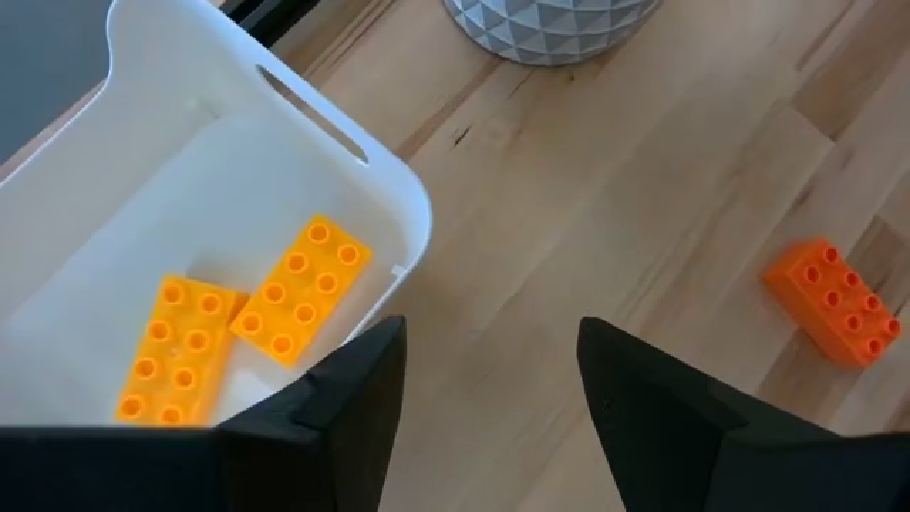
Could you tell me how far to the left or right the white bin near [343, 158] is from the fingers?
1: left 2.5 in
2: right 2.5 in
1
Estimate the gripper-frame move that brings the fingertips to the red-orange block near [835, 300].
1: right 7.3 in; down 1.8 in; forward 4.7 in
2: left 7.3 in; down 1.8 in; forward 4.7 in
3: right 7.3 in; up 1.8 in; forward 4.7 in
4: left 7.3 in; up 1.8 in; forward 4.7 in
1
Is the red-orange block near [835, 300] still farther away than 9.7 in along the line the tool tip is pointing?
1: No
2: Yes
1
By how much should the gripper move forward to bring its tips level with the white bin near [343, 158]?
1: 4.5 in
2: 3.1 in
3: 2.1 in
1
